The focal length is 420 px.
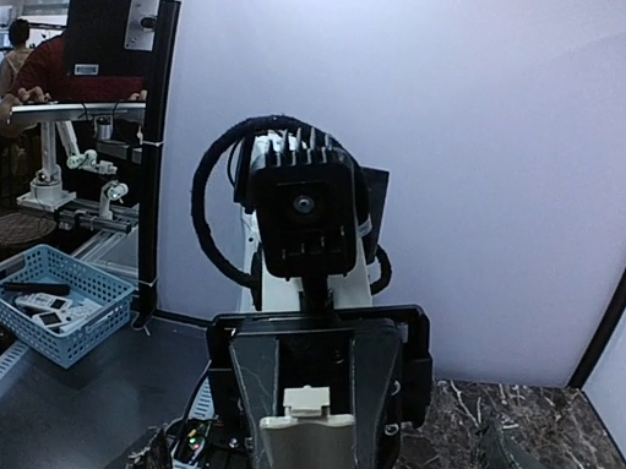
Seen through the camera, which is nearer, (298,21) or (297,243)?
(297,243)

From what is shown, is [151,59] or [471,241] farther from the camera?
[471,241]

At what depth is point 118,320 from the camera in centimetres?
74.2

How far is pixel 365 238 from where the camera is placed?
242mm

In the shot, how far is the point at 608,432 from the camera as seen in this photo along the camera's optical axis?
68.7 cm

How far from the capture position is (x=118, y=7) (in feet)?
2.209

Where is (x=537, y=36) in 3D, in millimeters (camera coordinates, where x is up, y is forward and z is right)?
(348, 605, 389)

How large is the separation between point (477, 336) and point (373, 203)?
0.697 metres

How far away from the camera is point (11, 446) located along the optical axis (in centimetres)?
44.3

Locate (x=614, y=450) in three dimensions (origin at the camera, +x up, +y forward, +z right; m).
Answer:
(-0.437, 0.622, 0.612)

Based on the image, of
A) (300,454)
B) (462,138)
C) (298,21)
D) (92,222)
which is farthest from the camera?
(92,222)

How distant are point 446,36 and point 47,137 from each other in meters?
1.109

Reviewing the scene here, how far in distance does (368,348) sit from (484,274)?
69.2 cm

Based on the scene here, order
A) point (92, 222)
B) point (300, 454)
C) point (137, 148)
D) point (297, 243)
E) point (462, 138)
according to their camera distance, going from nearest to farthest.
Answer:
point (300, 454), point (297, 243), point (462, 138), point (137, 148), point (92, 222)

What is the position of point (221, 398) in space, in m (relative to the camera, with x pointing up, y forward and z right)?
(-0.078, 0.186, -0.044)

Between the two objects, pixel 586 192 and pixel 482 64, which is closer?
pixel 482 64

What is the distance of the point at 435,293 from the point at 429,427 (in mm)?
260

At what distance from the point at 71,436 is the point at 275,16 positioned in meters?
0.725

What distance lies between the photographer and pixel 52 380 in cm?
58.6

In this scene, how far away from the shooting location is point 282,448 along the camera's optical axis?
99 millimetres

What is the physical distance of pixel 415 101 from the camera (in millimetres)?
663

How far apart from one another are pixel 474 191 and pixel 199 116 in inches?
19.82

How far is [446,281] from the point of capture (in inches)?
30.75
